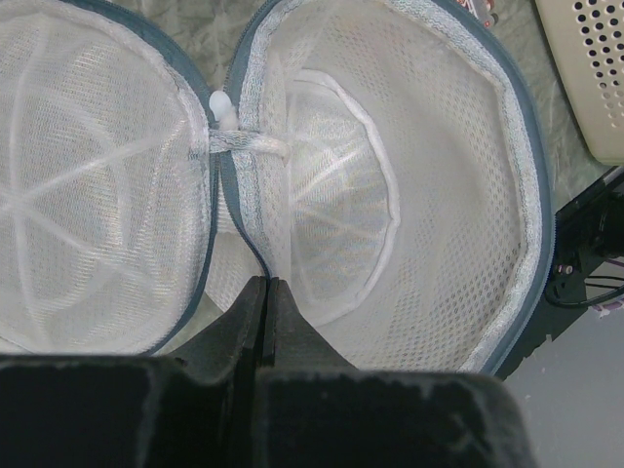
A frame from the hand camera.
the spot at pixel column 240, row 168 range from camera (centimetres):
15
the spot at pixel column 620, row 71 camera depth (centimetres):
36
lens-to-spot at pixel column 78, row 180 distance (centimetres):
17
